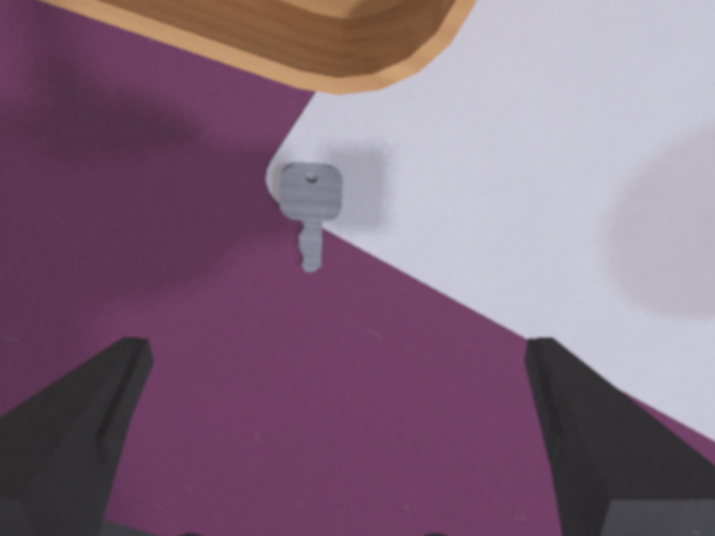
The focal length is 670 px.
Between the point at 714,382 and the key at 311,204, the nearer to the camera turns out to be the key at 311,204.
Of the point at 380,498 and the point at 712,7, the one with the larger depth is the point at 380,498.
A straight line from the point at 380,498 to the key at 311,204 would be 176 mm long.
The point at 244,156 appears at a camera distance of 226 mm.
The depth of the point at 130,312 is 268 mm.
